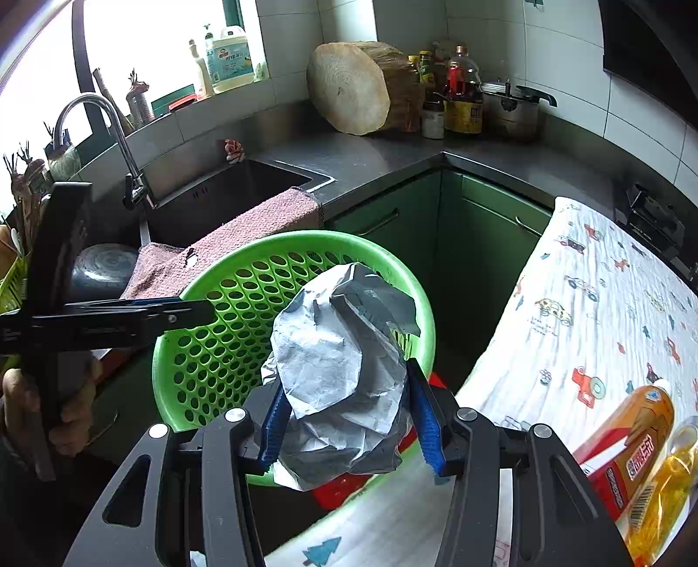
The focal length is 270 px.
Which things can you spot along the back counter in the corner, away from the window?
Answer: round wooden chopping block, bottles, a jar, a lidded pot
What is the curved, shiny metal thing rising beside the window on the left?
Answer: a kitchen faucet
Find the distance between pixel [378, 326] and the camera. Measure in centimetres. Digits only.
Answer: 9.9
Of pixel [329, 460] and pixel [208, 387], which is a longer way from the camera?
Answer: pixel [208, 387]
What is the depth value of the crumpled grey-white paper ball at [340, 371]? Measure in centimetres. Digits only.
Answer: 8.8
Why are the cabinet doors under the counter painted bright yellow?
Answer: The cabinet doors are actually dark green, not bright yellow.
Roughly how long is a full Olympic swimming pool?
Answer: 50 metres
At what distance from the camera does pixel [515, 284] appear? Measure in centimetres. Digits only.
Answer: 60.0
